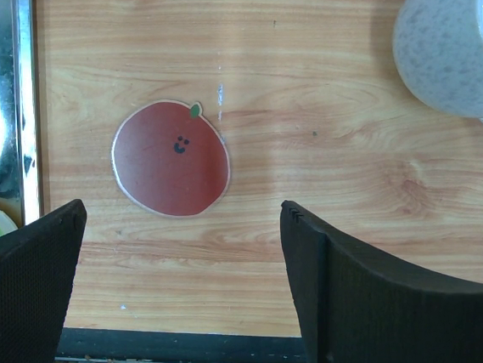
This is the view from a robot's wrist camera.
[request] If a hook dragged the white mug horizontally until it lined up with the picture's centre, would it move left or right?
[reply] left
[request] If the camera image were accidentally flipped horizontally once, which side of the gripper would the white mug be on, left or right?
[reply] left
